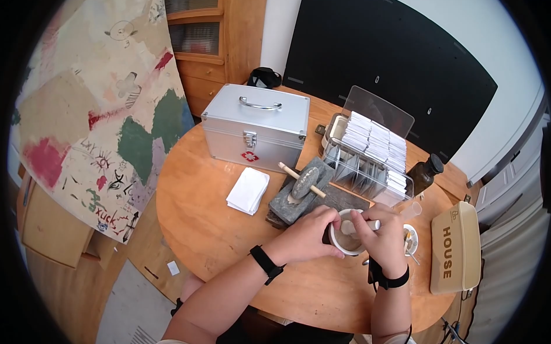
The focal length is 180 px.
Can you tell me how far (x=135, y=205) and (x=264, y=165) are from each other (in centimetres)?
105.7

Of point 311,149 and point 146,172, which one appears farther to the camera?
point 146,172

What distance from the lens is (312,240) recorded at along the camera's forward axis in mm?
284

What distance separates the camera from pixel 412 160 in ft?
3.128

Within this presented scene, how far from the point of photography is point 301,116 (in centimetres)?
38.3

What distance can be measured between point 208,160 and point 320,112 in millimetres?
730

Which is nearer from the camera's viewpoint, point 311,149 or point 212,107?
point 212,107

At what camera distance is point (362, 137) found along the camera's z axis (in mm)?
449

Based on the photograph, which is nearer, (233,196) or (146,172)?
(233,196)

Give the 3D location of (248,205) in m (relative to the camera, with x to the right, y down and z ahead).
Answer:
(-0.060, 0.074, 0.387)

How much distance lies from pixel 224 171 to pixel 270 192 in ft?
0.450

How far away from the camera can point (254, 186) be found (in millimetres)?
402

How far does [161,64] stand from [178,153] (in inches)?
29.10

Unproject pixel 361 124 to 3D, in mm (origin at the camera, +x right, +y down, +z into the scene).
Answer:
(256, -140, 475)

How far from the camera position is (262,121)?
1.200 feet

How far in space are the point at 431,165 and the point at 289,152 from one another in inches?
15.86

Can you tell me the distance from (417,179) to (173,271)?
126.6cm

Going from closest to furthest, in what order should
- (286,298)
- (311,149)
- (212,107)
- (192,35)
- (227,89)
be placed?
(286,298)
(212,107)
(227,89)
(311,149)
(192,35)

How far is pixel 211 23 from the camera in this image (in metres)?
0.735

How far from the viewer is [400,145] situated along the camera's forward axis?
1.523 feet

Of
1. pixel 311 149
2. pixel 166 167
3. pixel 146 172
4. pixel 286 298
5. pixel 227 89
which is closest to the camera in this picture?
pixel 286 298

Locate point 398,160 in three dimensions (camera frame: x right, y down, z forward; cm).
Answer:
(36.2, -3.2, 43.8)

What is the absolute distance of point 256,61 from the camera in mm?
1102
